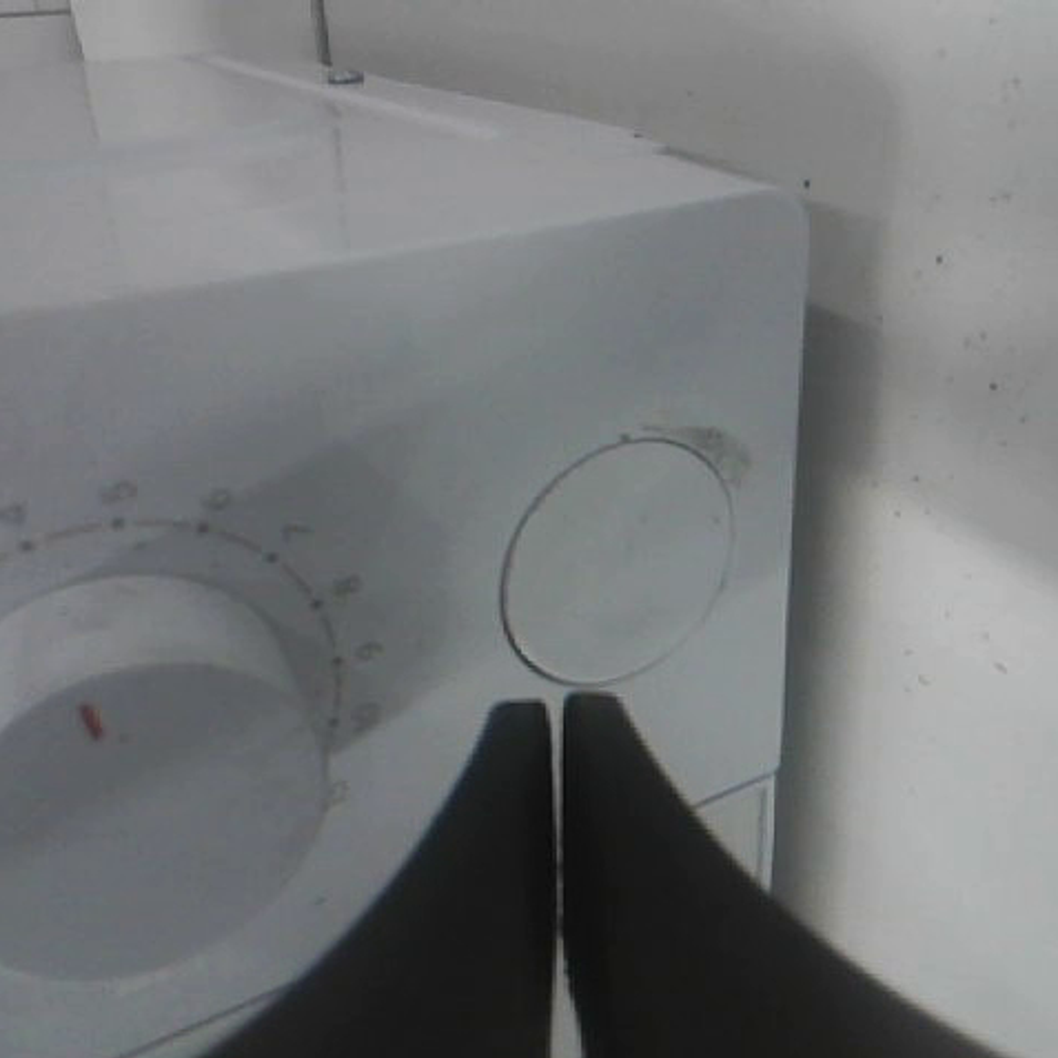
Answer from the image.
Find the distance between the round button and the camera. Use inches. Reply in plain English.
The camera sees the round button at a depth of 6 inches.
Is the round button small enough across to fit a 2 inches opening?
yes
